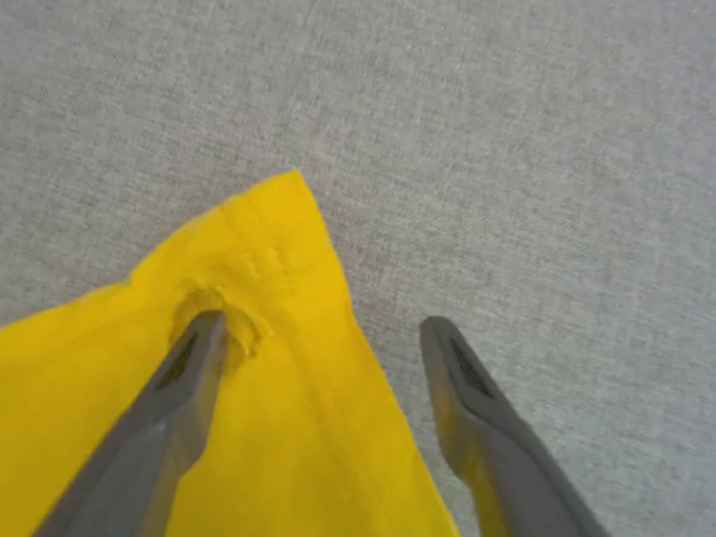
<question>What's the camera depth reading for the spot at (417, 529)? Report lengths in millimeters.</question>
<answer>103 mm.</answer>
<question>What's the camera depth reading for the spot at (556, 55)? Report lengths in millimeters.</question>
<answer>141 mm.</answer>
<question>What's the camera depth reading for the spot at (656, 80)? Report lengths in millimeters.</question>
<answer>147 mm.</answer>
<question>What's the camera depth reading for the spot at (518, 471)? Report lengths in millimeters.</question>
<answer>71 mm.</answer>
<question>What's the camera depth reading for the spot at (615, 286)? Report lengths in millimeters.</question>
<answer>129 mm.</answer>
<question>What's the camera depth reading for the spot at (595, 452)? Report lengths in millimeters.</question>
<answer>119 mm.</answer>
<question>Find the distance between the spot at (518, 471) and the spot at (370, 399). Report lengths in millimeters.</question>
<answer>41 mm.</answer>
